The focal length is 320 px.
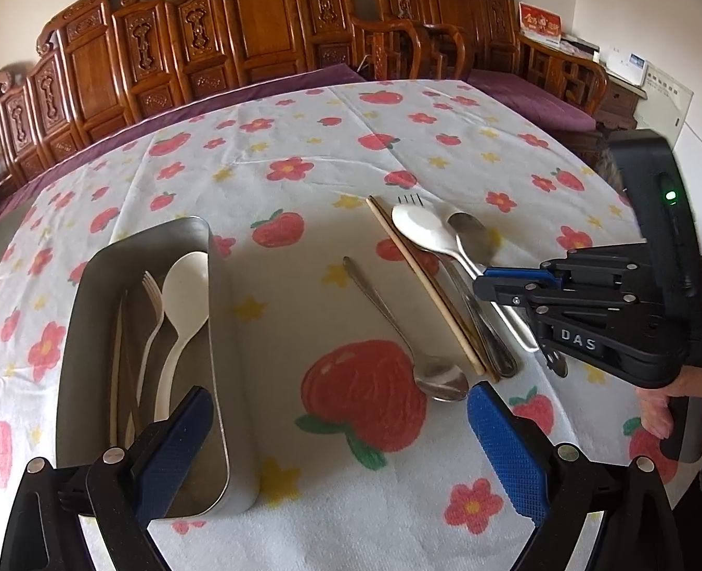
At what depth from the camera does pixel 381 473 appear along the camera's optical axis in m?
0.16

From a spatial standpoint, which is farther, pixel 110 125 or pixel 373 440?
pixel 110 125

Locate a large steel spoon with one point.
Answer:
(472, 251)

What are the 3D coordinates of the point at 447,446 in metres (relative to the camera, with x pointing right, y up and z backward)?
(0.060, -0.097, -0.170)

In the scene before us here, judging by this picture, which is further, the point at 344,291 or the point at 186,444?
the point at 344,291

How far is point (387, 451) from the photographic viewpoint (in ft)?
0.56

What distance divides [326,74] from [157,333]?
108.9cm

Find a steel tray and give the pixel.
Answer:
(233, 360)

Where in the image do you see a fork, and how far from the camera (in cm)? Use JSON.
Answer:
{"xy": [157, 302], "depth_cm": 22.5}

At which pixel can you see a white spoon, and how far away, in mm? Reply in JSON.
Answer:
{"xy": [420, 230], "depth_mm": 234}

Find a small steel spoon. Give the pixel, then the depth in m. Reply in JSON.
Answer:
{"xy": [394, 329], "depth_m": 0.223}

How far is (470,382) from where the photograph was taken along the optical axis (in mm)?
195

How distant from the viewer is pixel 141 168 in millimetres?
406

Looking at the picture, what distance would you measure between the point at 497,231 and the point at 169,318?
298 mm

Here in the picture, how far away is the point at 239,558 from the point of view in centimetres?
12.6

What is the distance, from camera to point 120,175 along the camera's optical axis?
1.330 ft

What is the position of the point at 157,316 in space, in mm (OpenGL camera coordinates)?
(-159, -24, -227)

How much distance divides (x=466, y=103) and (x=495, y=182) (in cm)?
28.8

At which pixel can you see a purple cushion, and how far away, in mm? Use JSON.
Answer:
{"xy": [524, 94], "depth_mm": 840}

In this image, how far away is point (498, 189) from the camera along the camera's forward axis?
328 mm

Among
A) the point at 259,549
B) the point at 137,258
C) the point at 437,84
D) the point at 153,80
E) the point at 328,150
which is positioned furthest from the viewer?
the point at 153,80

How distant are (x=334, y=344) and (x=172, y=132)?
1.760ft

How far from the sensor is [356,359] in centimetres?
20.9
